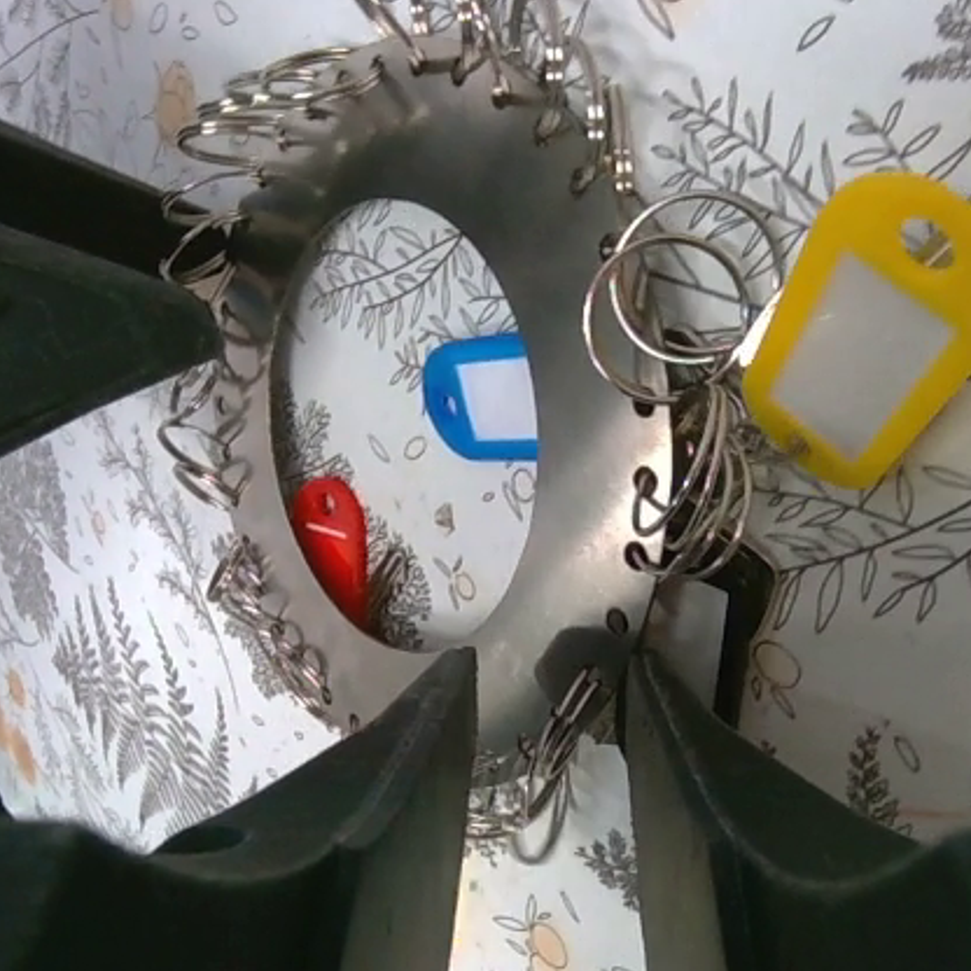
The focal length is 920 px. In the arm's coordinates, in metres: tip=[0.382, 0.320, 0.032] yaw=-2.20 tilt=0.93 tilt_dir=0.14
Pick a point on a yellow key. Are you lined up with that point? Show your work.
Yellow key: pixel (878, 330)
Where the gripper would land if it went straight down: (576, 644)
Error right in the picture ≈ 0.048 m
Error up in the picture ≈ 0.053 m
Picture right, in the arm's axes = (cos(yaw), sin(yaw)) = (cos(-2.20), sin(-2.20)) = (-0.589, -0.808)
Picture up, in the arm's axes = (-sin(yaw), cos(yaw)) = (0.808, -0.589)
Move = error right * picture right + error up * picture up = 0.048 * (-0.589, -0.808) + 0.053 * (0.808, -0.589) = (0.015, -0.070) m
Target = tip + move = (0.382, 0.320) + (0.015, -0.070) = (0.397, 0.250) m
Distance to move = sqrt(0.015^2 + (-0.070)^2) = 0.072 m
Lined up (within 0.02 m)? 0.072 >= 0.02, so no
